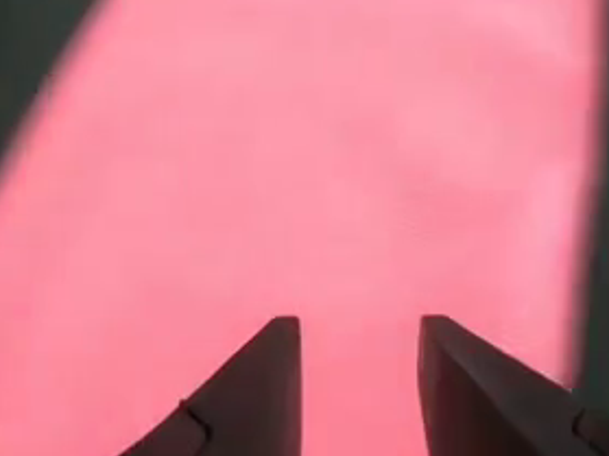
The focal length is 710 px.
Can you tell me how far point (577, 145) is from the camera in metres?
0.217

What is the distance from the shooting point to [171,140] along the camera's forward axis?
0.187 metres

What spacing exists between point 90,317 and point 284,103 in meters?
0.081

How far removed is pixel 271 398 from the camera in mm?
76

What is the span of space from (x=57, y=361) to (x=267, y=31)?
114 millimetres

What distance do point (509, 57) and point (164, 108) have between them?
0.369 ft

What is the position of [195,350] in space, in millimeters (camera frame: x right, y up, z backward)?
(-25, -28, -163)

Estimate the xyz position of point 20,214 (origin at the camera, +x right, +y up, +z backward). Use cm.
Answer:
(-6.8, 0.3, -16.9)

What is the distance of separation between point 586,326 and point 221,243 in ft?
0.323

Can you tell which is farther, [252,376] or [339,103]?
[339,103]

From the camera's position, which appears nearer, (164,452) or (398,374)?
(164,452)

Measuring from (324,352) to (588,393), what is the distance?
0.225 ft

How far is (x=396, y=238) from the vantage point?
7.40 inches

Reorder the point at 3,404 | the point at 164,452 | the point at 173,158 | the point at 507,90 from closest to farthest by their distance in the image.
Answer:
the point at 164,452, the point at 3,404, the point at 173,158, the point at 507,90

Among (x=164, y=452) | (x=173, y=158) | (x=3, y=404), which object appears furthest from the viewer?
(x=173, y=158)

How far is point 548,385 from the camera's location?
0.265 feet

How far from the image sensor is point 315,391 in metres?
0.165

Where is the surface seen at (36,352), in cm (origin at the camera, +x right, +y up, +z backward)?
(-5.9, -2.7, -15.5)

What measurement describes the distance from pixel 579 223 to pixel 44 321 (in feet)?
0.480

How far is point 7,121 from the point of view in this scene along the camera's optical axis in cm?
18.1

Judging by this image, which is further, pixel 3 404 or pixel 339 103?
pixel 339 103

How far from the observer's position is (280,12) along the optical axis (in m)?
0.217

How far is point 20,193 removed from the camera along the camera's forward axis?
17.2 cm
